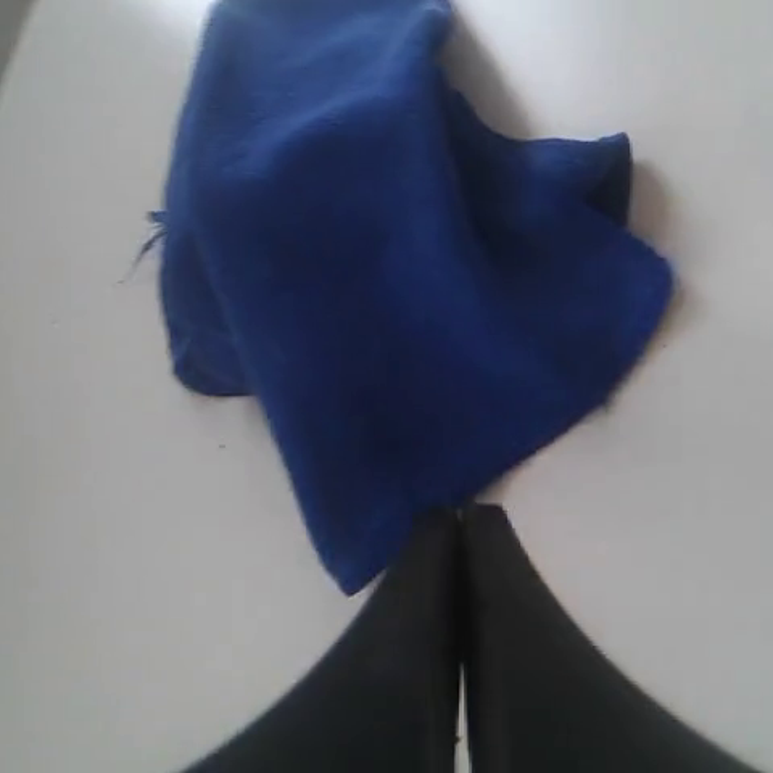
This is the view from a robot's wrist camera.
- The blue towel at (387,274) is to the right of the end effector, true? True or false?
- false
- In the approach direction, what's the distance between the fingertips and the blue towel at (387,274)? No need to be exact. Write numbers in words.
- fifteen centimetres
